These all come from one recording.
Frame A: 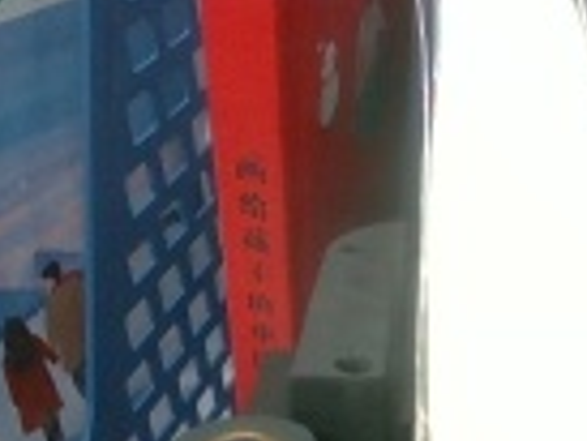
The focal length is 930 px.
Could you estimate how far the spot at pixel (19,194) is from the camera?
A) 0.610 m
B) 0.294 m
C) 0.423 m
B
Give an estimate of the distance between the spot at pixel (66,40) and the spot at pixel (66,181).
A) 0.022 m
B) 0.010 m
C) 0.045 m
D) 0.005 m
C
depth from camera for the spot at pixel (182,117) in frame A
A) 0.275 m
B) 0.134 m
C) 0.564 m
A
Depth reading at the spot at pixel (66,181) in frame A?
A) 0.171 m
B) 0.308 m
B
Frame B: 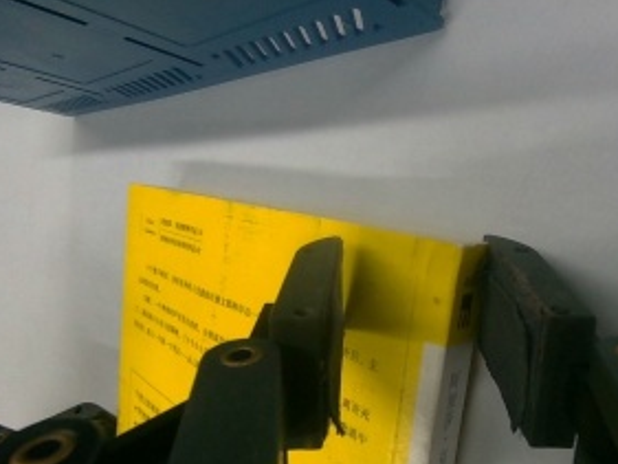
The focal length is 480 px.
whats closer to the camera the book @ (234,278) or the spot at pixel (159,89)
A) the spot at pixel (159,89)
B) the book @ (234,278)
B
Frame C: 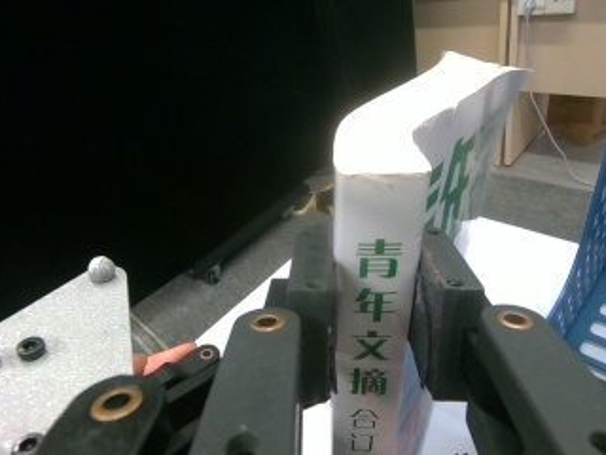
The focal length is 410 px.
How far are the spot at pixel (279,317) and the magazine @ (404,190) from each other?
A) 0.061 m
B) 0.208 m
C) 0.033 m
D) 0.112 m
C
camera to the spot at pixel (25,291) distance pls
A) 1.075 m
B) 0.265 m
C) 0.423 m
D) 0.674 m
A
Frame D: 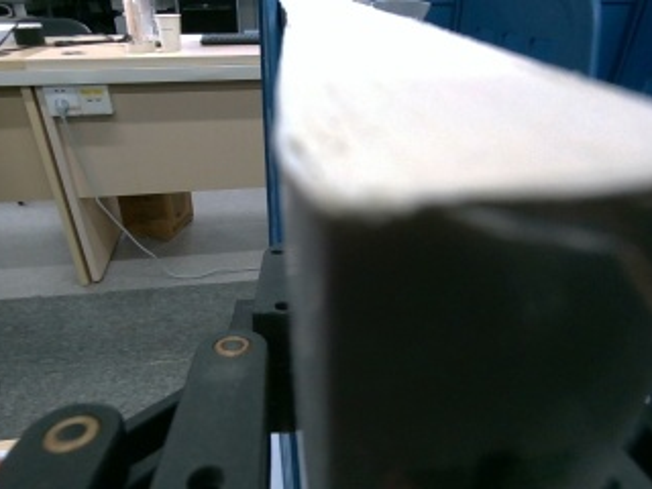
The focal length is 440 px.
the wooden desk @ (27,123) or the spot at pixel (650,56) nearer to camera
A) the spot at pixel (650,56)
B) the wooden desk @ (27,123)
A
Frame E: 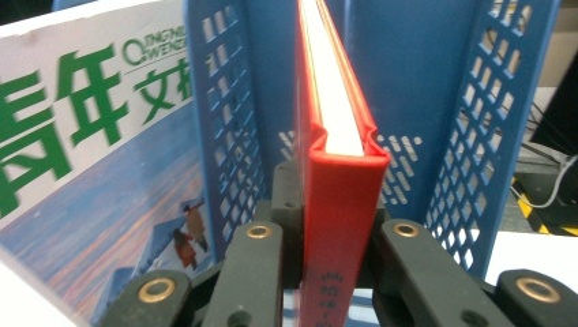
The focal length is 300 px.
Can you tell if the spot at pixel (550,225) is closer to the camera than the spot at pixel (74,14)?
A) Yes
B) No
B
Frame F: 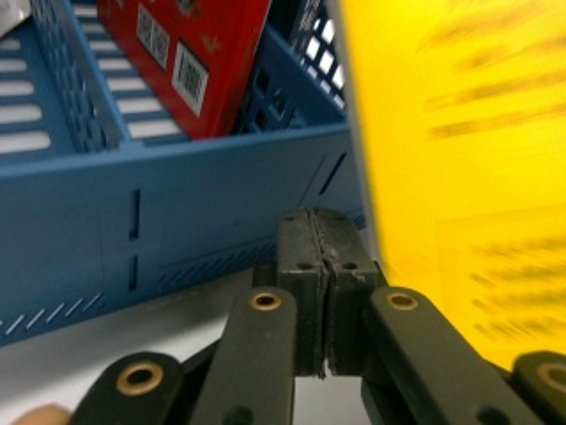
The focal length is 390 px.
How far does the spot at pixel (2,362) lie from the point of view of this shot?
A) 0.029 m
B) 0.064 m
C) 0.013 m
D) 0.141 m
D
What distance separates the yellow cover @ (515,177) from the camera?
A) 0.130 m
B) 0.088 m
B
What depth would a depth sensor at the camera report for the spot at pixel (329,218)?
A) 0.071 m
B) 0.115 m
B
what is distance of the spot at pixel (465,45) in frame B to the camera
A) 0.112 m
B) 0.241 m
A
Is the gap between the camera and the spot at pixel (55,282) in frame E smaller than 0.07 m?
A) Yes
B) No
B
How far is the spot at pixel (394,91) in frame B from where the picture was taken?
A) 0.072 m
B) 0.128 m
B
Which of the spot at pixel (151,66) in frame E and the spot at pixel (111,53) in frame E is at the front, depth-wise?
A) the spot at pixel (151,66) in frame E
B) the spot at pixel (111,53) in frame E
B
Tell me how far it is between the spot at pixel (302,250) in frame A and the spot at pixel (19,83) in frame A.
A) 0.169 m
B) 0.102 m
A
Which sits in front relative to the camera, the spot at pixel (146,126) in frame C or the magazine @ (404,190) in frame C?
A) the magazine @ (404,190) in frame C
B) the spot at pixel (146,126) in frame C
A
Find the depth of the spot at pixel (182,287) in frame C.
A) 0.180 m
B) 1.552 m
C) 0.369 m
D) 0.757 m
B
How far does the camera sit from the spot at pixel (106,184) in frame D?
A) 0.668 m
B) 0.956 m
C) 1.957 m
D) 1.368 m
D
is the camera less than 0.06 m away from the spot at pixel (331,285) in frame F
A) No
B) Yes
A
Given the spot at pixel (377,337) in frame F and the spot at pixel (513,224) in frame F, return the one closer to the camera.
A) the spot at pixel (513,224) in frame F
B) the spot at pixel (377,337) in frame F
B
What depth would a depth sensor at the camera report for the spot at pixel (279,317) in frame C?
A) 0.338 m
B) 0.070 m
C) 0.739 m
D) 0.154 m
B
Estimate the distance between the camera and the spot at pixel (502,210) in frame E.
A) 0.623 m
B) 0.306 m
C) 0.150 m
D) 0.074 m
C
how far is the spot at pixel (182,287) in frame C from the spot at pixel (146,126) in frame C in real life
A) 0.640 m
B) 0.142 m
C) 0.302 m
A
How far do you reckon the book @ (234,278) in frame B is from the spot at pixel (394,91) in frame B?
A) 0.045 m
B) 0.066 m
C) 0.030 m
B
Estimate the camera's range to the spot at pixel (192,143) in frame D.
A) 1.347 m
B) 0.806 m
A
